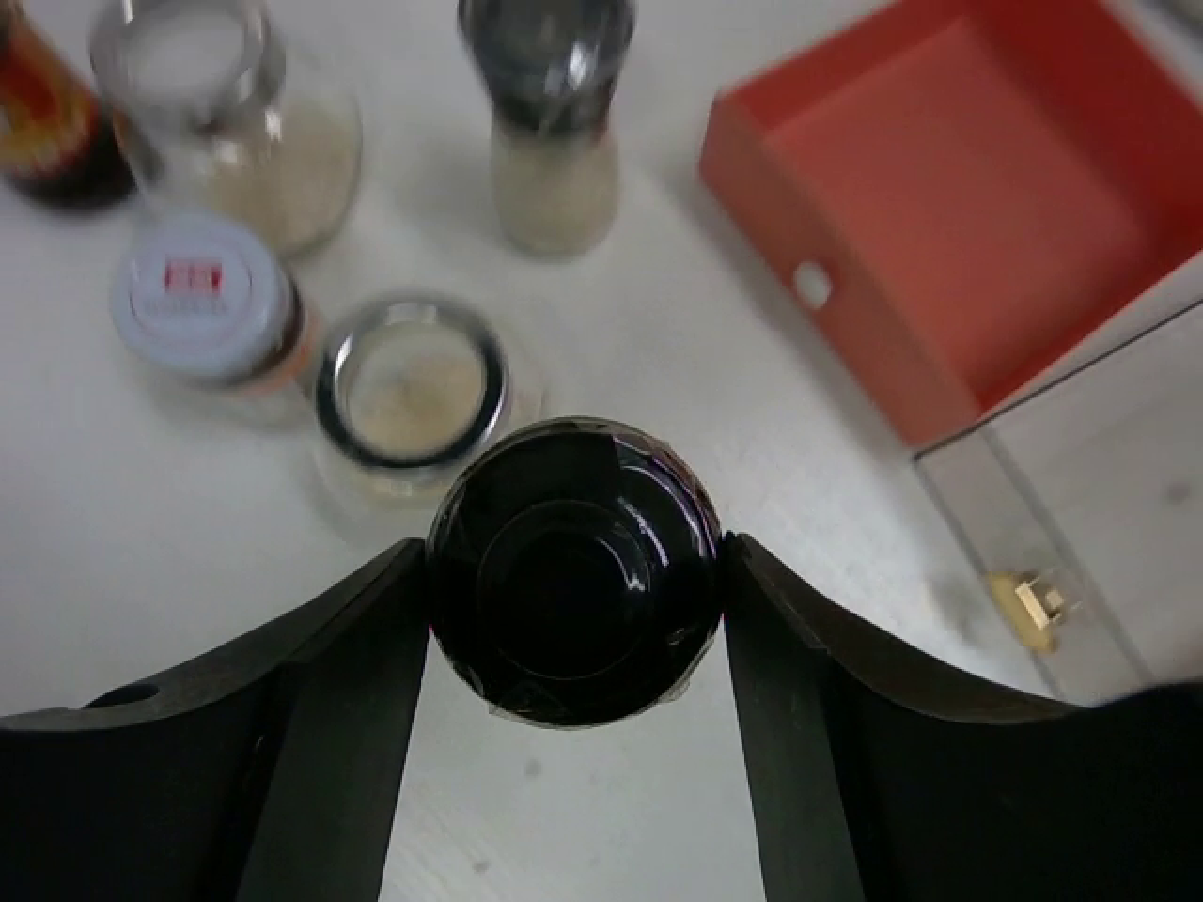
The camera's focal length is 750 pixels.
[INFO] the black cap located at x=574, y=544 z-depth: 132 millimetres
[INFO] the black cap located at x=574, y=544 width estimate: 53 millimetres
